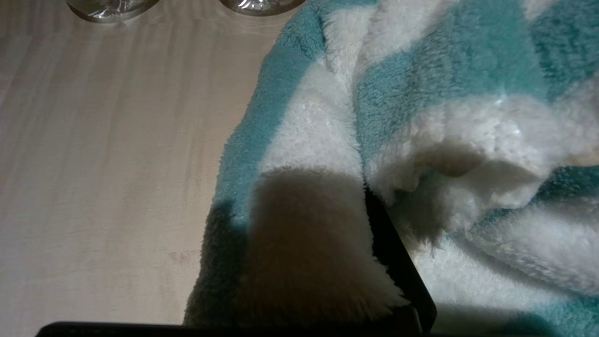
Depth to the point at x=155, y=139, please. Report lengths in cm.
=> About 14.7 cm.
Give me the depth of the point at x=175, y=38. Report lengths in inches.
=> About 6.7 in.
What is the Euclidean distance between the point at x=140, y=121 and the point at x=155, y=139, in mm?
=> About 14 mm.
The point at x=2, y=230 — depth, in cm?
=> About 13.2 cm.
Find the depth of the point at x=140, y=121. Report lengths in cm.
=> About 15.1 cm.
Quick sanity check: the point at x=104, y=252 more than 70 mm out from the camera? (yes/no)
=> Yes.
